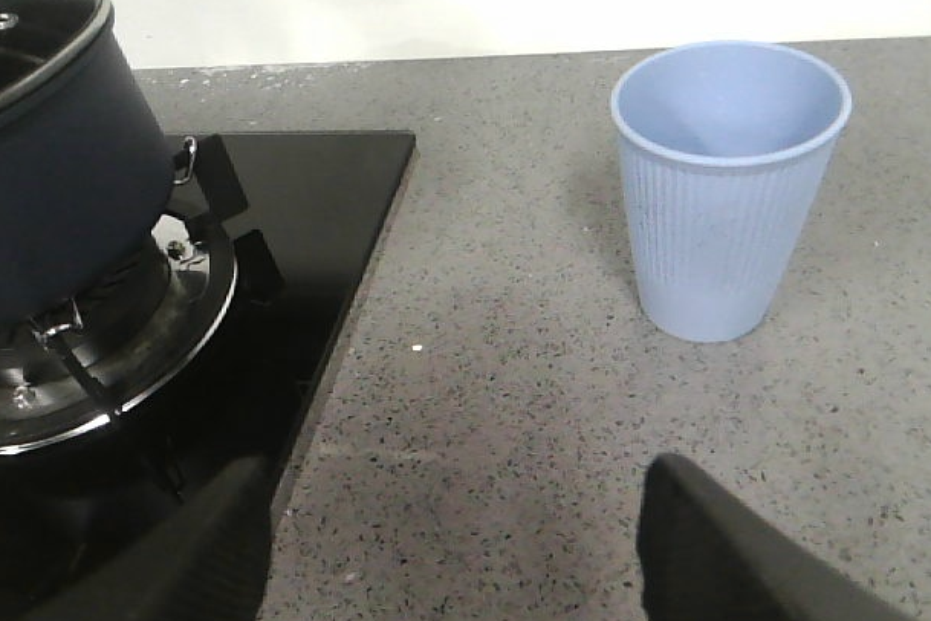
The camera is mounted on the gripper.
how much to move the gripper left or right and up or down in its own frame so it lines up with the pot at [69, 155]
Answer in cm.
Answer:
14.6 centimetres left / 2.5 centimetres up
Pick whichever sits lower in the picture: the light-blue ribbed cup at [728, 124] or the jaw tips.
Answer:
the jaw tips
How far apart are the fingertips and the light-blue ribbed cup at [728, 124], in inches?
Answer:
about 9.0 inches
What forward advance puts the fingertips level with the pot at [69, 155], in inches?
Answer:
about 7.4 inches
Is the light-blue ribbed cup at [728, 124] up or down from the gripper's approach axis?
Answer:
up
